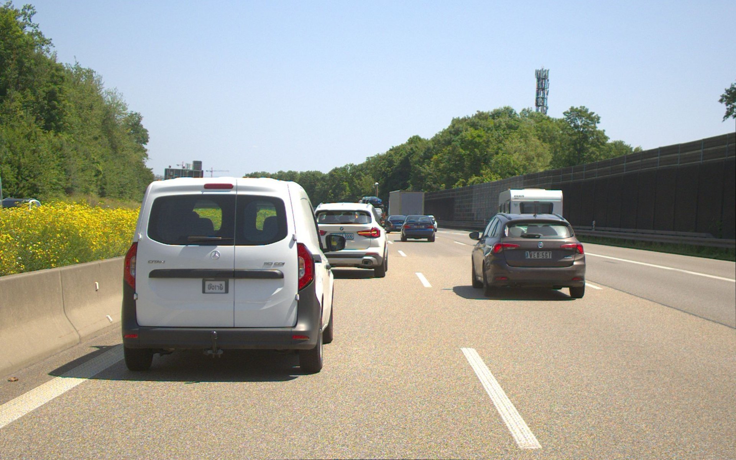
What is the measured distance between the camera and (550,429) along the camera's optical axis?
30.8ft

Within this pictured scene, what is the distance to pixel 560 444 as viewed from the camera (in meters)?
8.79

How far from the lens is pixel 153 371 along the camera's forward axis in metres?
11.2

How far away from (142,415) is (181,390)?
1372 mm

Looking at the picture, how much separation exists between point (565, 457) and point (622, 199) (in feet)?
229

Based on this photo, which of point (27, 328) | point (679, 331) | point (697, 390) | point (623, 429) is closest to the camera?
point (623, 429)

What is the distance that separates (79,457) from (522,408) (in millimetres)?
3724

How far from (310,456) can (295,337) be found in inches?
99.8

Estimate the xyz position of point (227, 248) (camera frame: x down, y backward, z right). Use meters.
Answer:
(0.19, -10.72, -1.12)

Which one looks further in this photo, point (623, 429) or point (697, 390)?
point (697, 390)

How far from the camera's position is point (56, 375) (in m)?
12.1

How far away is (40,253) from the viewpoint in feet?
49.7

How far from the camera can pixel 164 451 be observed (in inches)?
333

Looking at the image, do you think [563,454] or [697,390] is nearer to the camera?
[563,454]

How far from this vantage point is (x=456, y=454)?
27.5 ft

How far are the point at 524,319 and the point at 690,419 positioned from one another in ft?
29.9

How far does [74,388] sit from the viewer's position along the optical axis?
441 inches

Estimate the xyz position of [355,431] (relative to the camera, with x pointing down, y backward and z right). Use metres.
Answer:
(1.42, -9.13, -0.07)

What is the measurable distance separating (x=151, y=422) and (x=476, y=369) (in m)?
4.31

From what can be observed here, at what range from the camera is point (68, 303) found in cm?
1412

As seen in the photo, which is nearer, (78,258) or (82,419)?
(82,419)

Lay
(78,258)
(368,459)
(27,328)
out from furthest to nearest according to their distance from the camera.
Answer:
(78,258)
(27,328)
(368,459)

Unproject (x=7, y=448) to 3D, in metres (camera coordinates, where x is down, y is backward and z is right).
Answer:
(1.43, -8.45, -2.30)
